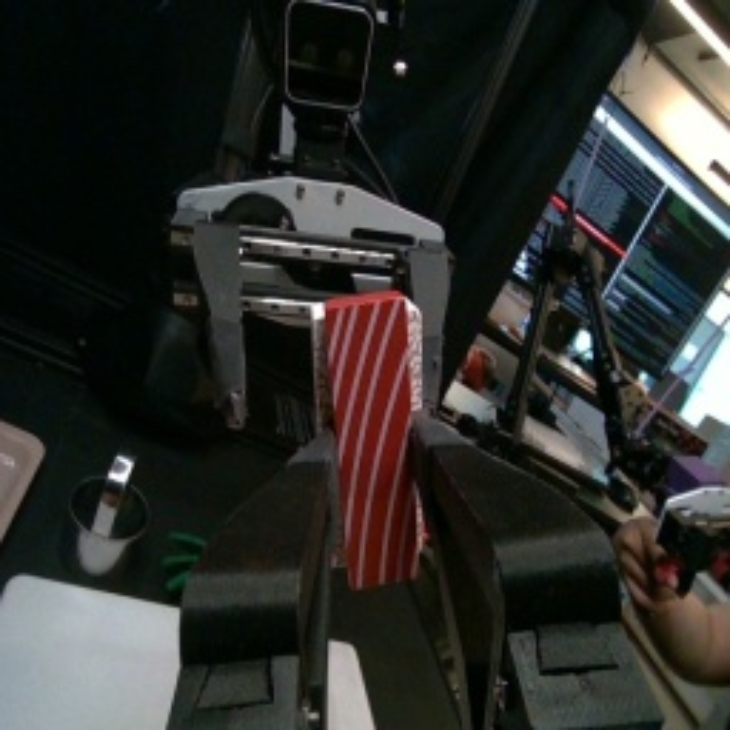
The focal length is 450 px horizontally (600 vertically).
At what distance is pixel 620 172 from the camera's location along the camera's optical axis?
3.17 metres

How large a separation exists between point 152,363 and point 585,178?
3.40m

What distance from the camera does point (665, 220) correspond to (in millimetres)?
3221

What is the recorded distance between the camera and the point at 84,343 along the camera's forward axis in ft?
1.66

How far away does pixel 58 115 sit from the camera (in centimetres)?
53.8

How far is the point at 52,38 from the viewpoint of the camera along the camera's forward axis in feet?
1.70

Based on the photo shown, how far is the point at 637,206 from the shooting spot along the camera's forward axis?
3.21 meters

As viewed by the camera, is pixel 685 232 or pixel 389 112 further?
pixel 685 232

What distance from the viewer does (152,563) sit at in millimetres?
359

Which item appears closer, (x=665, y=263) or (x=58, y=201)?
(x=58, y=201)

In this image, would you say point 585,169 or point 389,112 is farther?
point 585,169

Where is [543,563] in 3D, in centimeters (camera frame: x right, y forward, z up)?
(2.9, 7.2, -2.4)

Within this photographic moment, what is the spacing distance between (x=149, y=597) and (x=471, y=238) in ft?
2.04

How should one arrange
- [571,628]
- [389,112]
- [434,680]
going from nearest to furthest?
[571,628]
[434,680]
[389,112]

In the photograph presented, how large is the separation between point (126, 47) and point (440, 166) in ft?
1.46

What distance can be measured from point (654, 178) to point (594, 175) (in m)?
0.43

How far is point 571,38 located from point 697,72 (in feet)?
11.09

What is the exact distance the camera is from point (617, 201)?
321.2cm

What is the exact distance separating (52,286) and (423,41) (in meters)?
0.57

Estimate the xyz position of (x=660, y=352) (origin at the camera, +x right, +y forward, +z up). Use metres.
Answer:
(2.279, 3.425, 0.100)

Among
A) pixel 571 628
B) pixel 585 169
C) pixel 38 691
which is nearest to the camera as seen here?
pixel 571 628

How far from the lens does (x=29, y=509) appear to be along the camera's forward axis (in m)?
0.33

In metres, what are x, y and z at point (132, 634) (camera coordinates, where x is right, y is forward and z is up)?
(-0.161, 0.307, -0.138)
